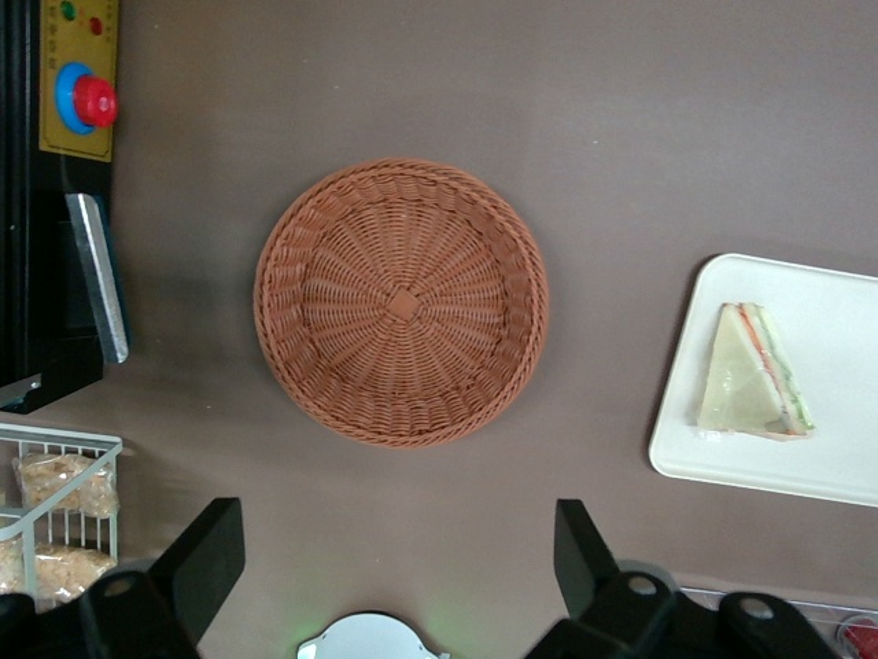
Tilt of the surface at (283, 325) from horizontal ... 60°
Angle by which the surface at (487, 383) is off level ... 55°
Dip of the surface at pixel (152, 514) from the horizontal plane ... 0°
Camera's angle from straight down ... 13°
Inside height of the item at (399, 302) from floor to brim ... 0.045 meters
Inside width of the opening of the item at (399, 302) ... 0.273 meters
